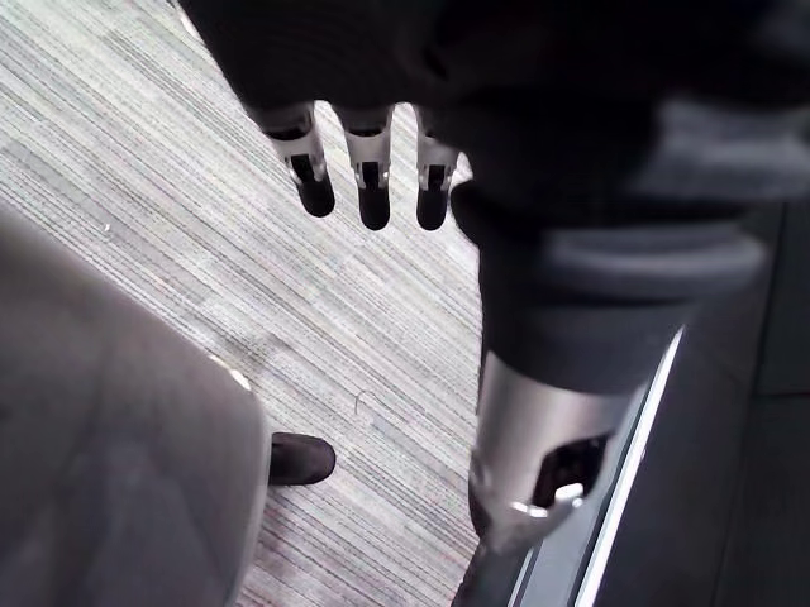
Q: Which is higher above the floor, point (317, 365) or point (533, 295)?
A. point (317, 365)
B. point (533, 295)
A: B
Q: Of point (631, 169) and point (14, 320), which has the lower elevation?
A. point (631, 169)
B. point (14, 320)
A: B
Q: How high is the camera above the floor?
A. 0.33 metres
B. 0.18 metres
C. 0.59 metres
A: C
